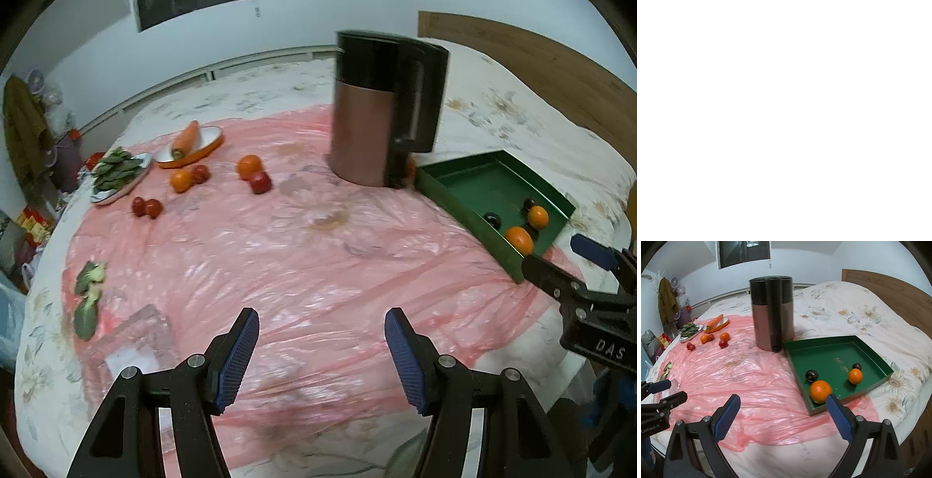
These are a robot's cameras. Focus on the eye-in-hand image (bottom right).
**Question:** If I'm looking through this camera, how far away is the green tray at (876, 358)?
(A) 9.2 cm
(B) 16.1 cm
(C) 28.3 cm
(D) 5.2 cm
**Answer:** (C)

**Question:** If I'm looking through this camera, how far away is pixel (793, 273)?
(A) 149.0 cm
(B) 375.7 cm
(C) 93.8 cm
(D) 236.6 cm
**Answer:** (A)

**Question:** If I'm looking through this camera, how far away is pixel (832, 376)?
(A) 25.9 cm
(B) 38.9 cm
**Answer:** (A)

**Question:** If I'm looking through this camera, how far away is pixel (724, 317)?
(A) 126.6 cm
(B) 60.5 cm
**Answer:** (B)

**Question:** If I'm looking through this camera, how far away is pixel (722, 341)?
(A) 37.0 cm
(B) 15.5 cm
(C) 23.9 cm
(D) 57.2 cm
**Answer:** (A)

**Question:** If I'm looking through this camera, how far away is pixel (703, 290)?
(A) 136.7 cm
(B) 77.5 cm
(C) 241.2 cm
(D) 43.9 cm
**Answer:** (A)

